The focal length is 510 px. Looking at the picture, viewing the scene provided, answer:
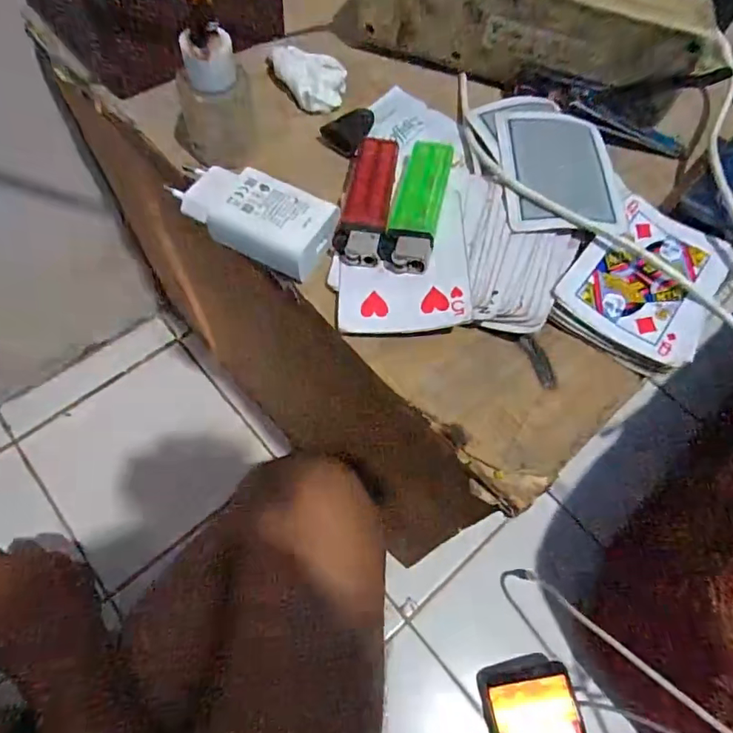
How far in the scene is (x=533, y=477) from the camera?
0.705ft

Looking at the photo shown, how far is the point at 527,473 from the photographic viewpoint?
0.708 ft

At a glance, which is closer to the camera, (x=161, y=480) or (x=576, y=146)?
(x=576, y=146)

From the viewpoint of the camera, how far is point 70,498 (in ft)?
1.695

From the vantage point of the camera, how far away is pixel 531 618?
1.648 feet

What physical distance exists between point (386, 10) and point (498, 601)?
1.652ft

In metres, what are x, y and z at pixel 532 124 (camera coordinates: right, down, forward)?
(0.094, -0.137, 0.291)

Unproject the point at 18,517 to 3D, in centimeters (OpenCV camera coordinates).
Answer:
(-41.4, 18.0, 61.1)

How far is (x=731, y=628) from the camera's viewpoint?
1.085ft

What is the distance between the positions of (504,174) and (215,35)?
6.12 inches

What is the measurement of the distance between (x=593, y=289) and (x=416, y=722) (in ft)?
1.377

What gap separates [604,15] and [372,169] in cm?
15.3

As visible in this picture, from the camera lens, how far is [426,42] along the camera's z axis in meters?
0.319

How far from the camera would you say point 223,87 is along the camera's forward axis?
25.1cm

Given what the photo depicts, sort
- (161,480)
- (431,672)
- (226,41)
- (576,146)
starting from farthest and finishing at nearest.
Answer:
(161,480), (431,672), (576,146), (226,41)

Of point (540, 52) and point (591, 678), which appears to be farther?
point (591, 678)

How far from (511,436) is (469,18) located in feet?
0.801

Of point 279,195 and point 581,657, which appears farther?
point 581,657

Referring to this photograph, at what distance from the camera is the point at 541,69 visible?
303 millimetres

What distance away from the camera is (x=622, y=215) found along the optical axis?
0.266 meters

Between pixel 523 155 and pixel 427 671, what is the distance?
0.445 metres

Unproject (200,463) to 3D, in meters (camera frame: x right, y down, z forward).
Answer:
(-0.177, 0.103, 0.547)

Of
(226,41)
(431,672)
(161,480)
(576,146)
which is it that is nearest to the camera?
(226,41)
